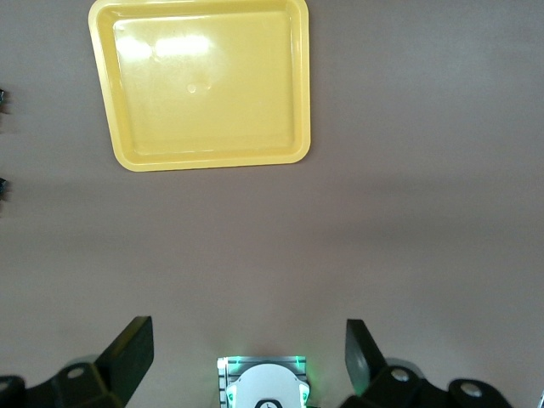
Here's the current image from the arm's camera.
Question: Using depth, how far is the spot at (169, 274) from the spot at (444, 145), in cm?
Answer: 57.4 cm

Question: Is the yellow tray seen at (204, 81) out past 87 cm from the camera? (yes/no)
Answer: No

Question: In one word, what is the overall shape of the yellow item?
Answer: Rectangular

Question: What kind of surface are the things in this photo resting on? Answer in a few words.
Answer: A plain grey surface

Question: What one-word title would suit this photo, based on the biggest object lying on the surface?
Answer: Tray

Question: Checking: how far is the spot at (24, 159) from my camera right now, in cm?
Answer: 58.2 cm

